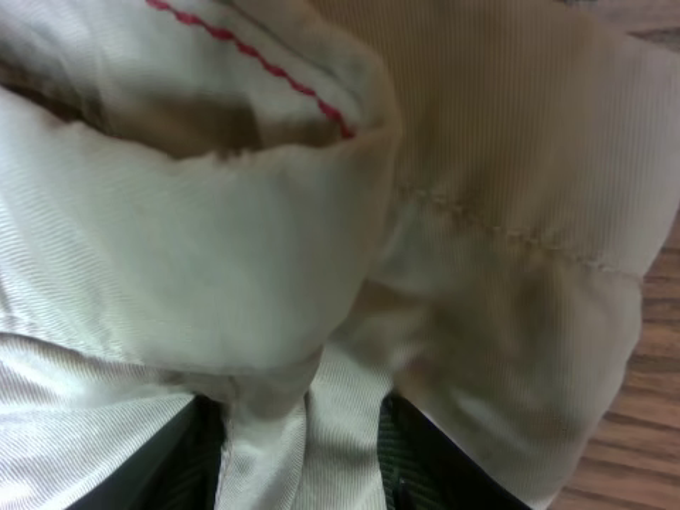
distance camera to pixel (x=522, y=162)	3.3 inches
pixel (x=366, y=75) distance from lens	3.1 inches
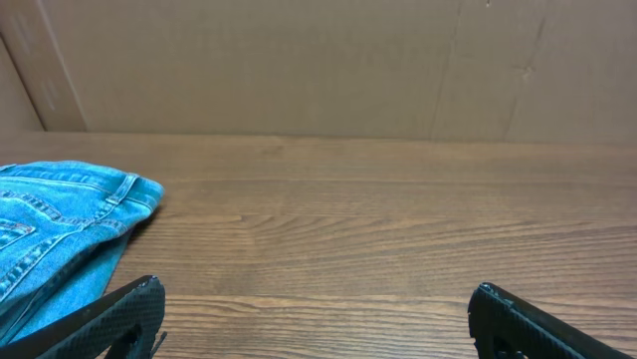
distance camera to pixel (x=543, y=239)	14.9 inches
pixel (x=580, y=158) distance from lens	22.6 inches
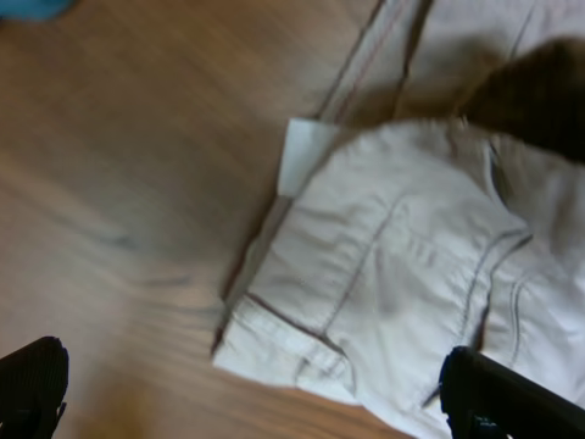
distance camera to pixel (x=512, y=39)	7.2 inches
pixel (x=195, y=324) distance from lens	8.7 inches
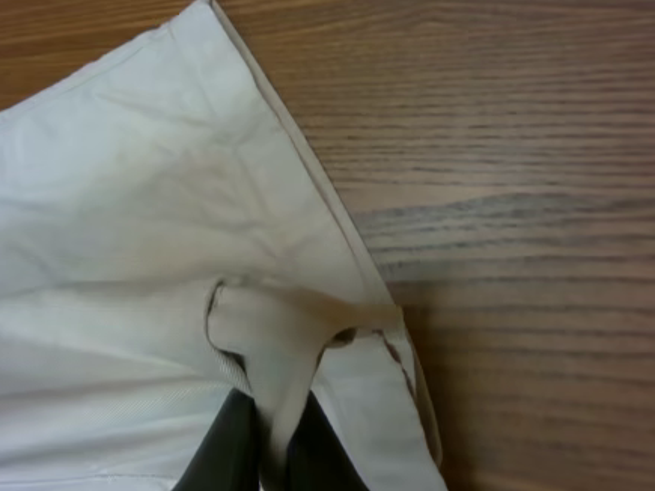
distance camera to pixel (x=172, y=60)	10.4 inches
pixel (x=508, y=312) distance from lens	8.6 inches
